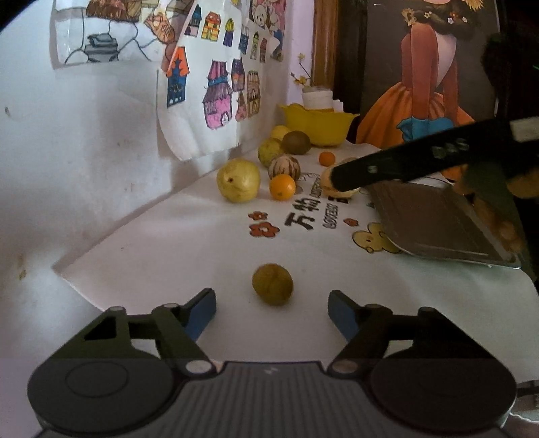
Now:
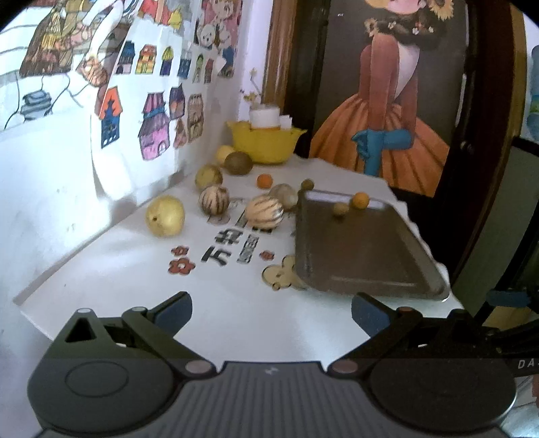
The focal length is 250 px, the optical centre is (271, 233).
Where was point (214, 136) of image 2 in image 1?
[268, 116]
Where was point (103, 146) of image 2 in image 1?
[168, 105]
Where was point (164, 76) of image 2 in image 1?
[226, 47]
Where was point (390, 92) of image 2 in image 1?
[432, 81]
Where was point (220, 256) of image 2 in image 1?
[303, 221]
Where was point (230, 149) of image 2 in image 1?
[286, 129]
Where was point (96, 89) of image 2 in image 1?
[164, 46]
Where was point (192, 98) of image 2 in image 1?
[250, 74]
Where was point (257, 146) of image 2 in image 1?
[313, 126]
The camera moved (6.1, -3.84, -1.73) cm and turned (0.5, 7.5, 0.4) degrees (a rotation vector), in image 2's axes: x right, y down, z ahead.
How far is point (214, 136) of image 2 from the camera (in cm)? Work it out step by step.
Match in image 1: (268, 116)
Lens distortion: too large to triangulate
Estimated depth ~ 59.2 cm
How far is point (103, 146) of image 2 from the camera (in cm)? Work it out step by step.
Match in image 1: (168, 105)
Lens distortion: too large to triangulate
Estimated depth ~ 25.3 cm
